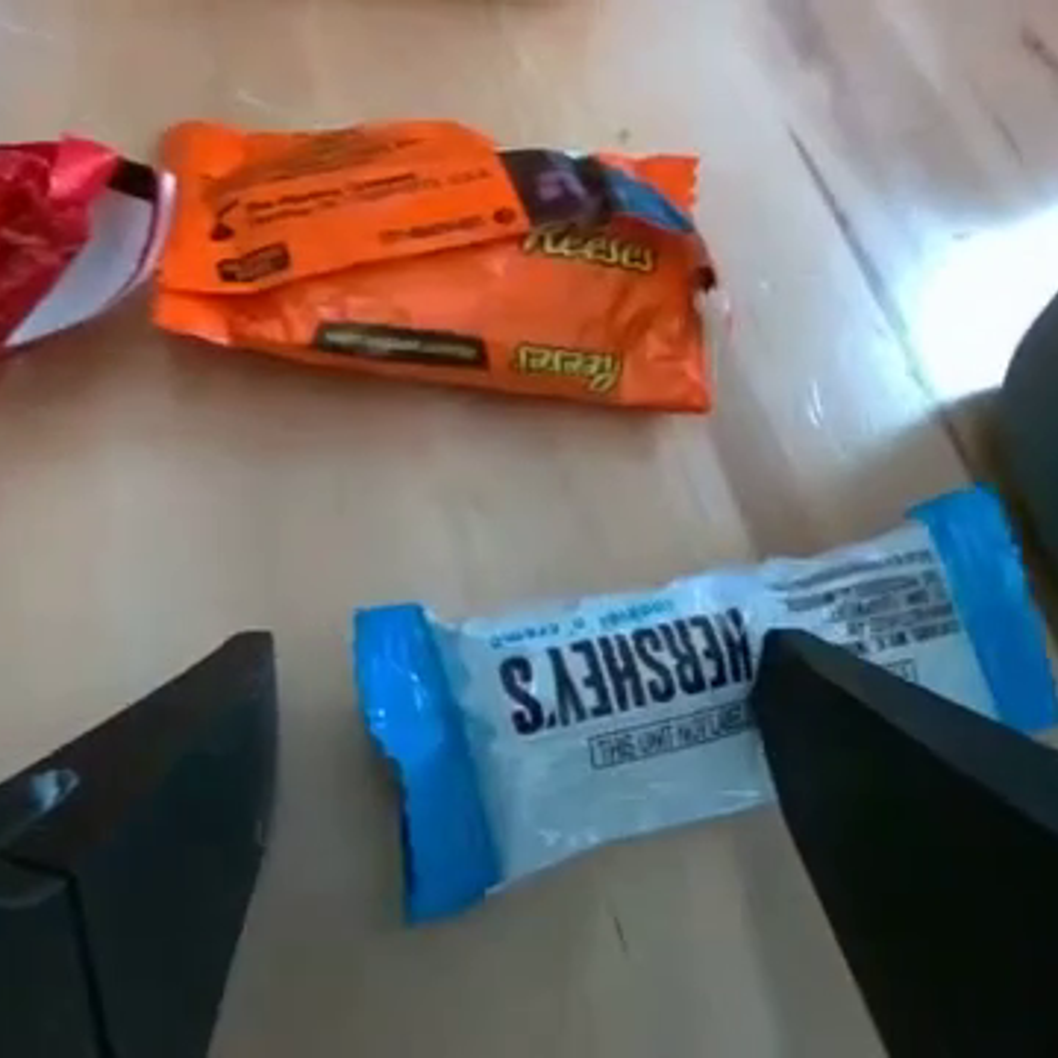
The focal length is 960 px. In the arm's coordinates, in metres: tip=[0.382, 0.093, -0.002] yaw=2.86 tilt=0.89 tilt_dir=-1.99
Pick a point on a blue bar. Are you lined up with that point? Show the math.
Blue bar: at (697, 706)
Going straight down, the gripper lands at: (546, 683)
Offset right in the picture ≈ 0.015 m
Offset up in the picture ≈ -0.004 m
Picture right, in the arm's axes = (cos(yaw), sin(yaw)) = (cos(2.86), sin(2.86)) = (-0.961, 0.278)
Picture up, in the arm's axes = (-sin(yaw), cos(yaw)) = (-0.278, -0.961)
Move = offset right × picture right + offset up × picture up = 0.015 × (-0.961, 0.278) + (-0.004) × (-0.278, -0.961) = (-0.013, 0.008) m
New position = tip + move = (0.382, 0.093) + (-0.013, 0.008) = (0.369, 0.101) m
Distance to move = √((-0.013)² + 0.008²) = 0.015 m
Lined up (within 0.02 m)? 0.015 < 0.02, so yes
